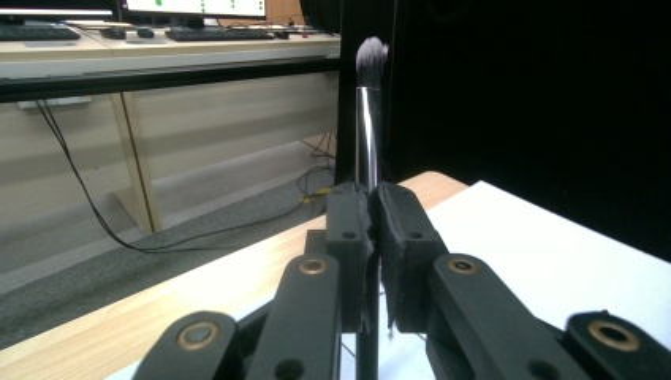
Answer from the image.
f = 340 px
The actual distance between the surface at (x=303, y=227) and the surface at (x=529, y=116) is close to 0.916 m.
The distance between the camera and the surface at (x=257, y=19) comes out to 1.629 m.
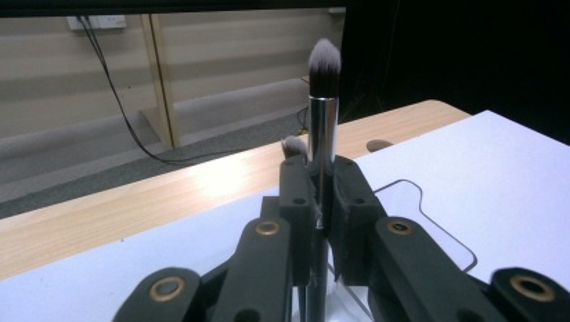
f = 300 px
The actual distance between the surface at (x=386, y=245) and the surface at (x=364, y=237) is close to 0.014 m.
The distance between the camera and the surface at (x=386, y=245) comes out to 0.065 m.
